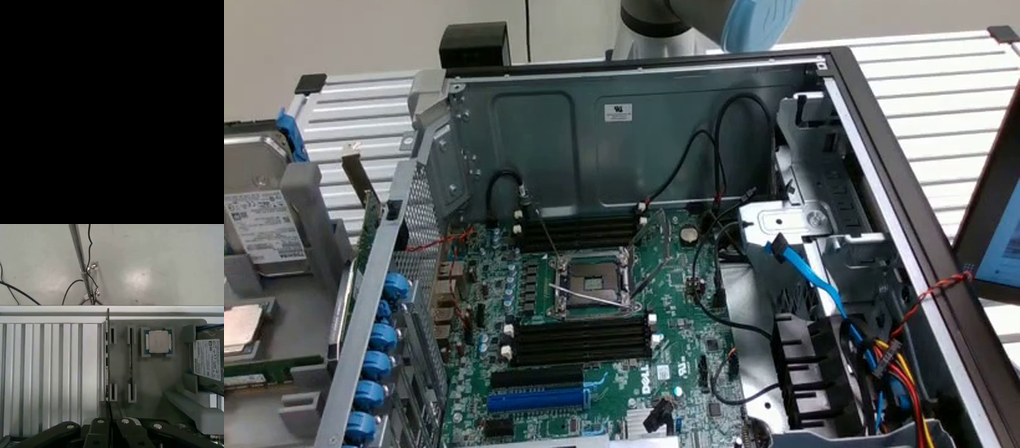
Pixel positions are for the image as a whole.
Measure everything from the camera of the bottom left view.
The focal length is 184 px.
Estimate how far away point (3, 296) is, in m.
1.269
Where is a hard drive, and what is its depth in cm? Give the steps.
Pixel: (213, 359)
Edge pixels: (216, 325), (216, 393)
Size in the image = 393 - 325 = 68 px
Actual size ~ 10.4 cm
Distance = focal length * actual size / size in the image = 184 * 10.4 / 68 = 28.1 cm
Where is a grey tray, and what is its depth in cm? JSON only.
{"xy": [151, 378], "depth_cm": 36.4}
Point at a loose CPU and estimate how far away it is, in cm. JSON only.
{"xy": [158, 340], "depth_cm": 35.2}
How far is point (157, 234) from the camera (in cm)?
127.4
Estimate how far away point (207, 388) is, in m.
0.297
